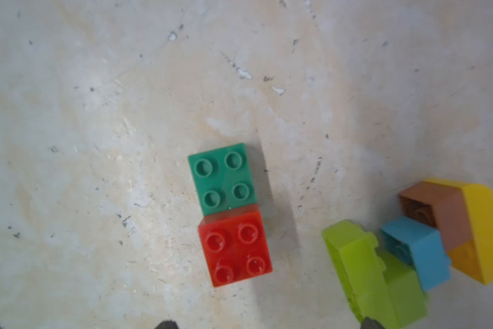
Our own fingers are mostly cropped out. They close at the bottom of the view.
the red brick located at (235, 247) forward separation from the gripper tips along the tool axis (cm): 2.9
wrist-cam gripper alignment to the red brick located at (235, 247) (cm; positive means right and up): (-1.8, 1.4)
